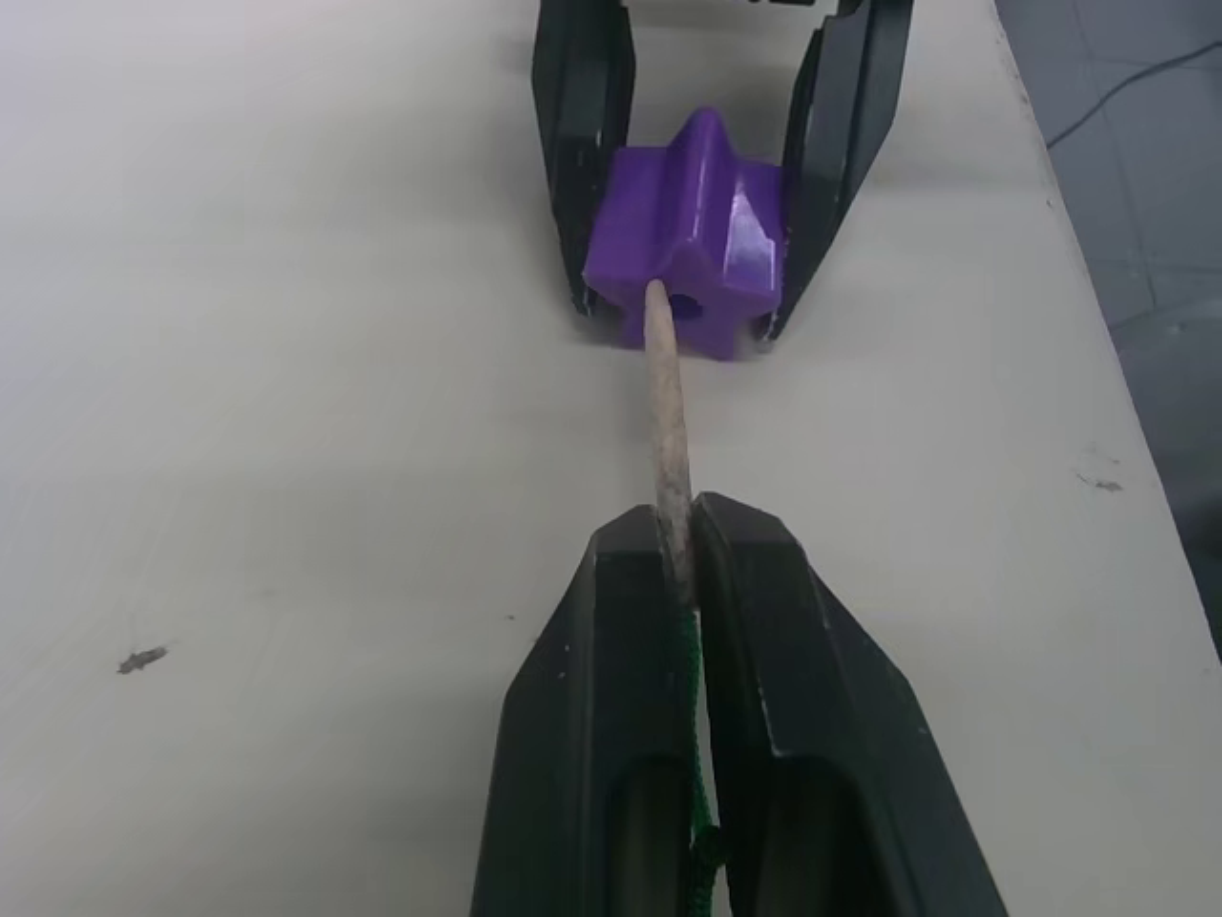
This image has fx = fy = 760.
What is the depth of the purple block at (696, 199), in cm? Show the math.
Physical size ~ 3.5 cm
Endpoints: (676, 317), (712, 110)
Size in pixels = sqrt((712 - 676)**2 + (317 - 110)**2) = 210 px
Distance from the camera = focal length * physical size / size in pixels = 760 * 3.5 / 210 = 12.7 cm
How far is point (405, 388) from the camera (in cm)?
13.4
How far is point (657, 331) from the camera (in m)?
0.12
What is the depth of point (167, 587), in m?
0.12
